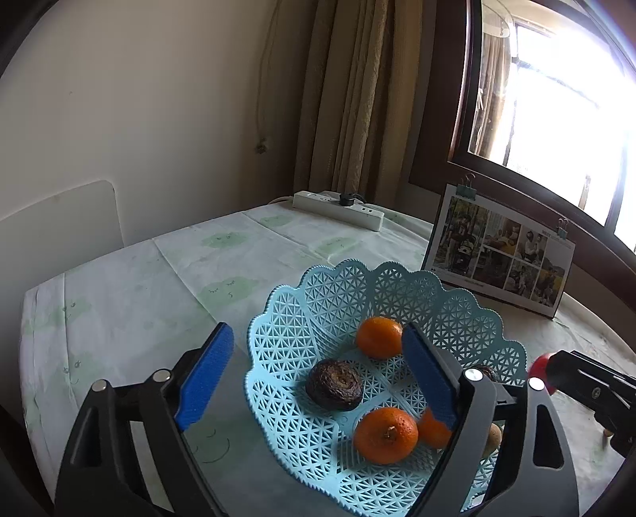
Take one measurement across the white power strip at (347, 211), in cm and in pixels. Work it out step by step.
True size: about 18.8 cm
Endpoints: (293, 196), (382, 221)
Apparent size = sqrt((382 - 293)^2 + (221 - 196)^2) = 92 px
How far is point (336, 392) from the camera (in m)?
0.140
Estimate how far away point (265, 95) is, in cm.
63.1
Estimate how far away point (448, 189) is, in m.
0.306
